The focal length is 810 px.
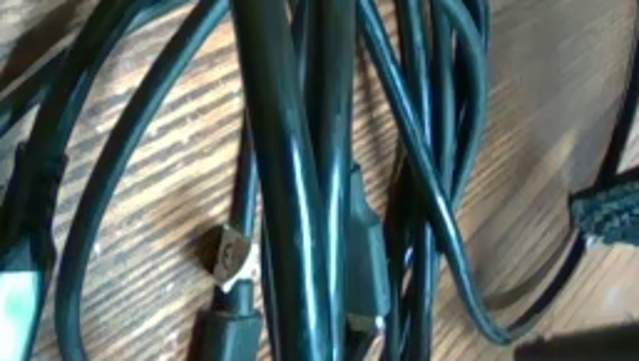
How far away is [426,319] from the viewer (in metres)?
0.18

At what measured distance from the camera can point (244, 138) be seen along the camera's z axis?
14.7 centimetres

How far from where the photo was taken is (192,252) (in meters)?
0.14

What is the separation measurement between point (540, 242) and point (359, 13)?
13.3 centimetres

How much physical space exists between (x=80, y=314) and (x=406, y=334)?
0.259ft

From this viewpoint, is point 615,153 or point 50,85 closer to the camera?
point 50,85

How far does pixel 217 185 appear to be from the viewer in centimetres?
14.6

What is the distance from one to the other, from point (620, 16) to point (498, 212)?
8.3 cm

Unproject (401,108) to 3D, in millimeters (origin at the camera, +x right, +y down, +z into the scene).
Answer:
(17, -15, 165)

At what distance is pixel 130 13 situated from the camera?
11.5 cm

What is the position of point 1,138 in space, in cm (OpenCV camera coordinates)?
(-4.3, -0.6, 11.0)

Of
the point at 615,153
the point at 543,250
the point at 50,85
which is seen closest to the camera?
the point at 50,85

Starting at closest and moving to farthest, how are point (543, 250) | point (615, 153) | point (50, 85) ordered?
point (50, 85) < point (543, 250) < point (615, 153)

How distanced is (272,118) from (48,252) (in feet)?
0.17

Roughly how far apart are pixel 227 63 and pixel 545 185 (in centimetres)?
14.1

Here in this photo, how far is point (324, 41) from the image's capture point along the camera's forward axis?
8.6 centimetres

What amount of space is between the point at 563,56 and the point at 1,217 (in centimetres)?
17.6

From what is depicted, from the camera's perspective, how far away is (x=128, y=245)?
134mm

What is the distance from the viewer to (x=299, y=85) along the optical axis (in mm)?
78

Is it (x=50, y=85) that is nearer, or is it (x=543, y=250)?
(x=50, y=85)

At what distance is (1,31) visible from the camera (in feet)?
0.36

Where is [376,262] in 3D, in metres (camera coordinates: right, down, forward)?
(0.012, 0.018, 0.173)

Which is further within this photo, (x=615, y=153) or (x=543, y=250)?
(x=615, y=153)
